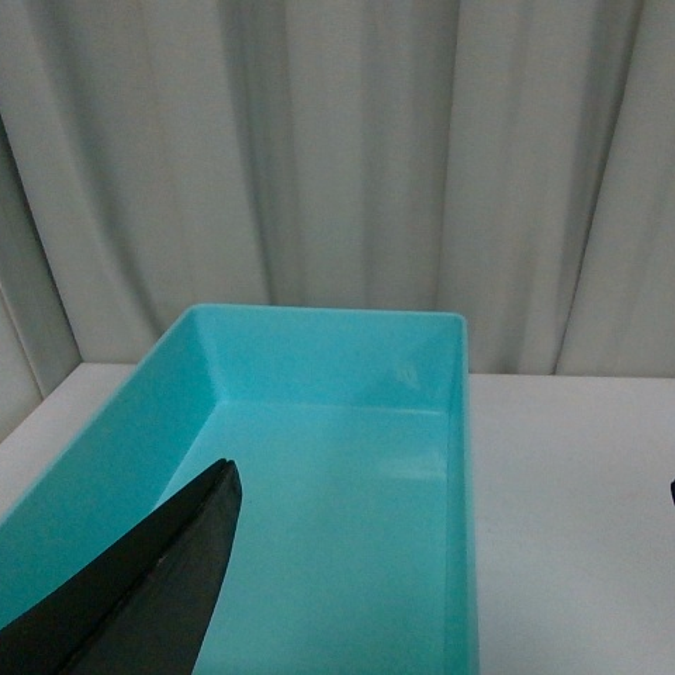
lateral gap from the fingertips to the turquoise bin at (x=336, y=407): left 2.9 inches
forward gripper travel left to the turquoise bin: 13.8 inches
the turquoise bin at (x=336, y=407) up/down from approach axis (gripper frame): down 9.6 inches
